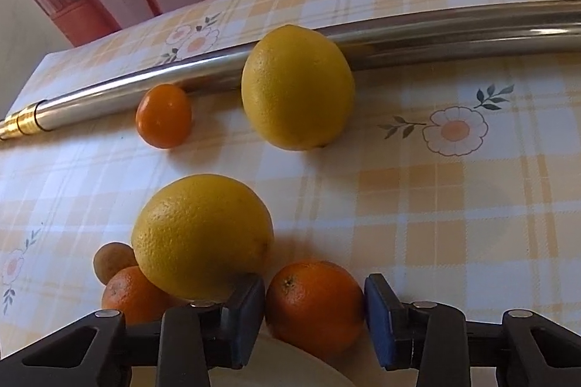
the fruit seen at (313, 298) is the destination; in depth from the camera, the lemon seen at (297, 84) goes closer
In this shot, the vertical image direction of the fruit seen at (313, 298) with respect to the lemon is down.
